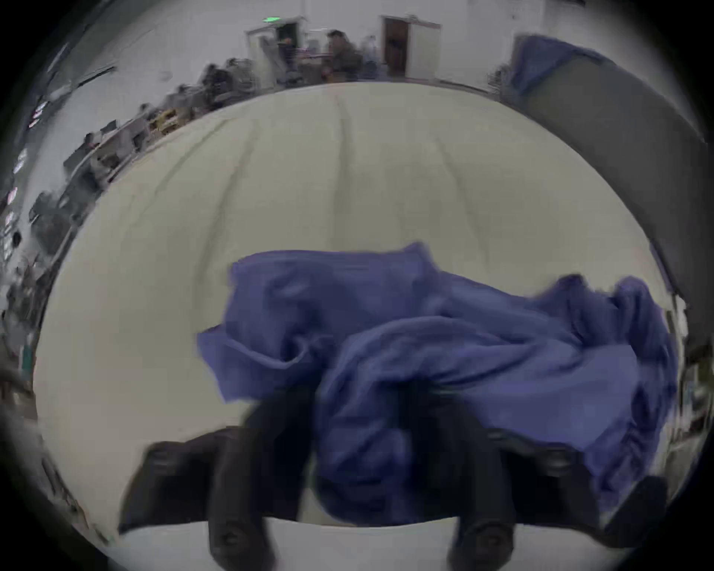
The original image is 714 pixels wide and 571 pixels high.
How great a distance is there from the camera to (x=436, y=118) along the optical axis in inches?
11.49

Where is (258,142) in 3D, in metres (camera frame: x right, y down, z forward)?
(-0.161, -0.234, 0.268)

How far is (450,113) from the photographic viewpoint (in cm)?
31.5

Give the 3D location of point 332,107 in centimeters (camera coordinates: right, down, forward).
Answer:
(-5.0, -36.1, 32.8)

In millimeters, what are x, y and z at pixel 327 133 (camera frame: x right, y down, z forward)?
(-45, -227, 259)

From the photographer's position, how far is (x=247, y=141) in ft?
0.908

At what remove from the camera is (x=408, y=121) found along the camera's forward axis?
0.278m

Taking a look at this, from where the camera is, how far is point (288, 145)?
249mm

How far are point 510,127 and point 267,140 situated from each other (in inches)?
20.51

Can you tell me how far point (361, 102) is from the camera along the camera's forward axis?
0.344m

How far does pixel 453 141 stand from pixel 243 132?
38.6 cm

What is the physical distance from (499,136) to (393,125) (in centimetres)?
21.5

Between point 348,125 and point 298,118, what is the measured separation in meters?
0.120

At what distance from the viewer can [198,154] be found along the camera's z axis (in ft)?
0.959

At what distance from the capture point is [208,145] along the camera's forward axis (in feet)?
0.996

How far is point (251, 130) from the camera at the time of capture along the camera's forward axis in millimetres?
305
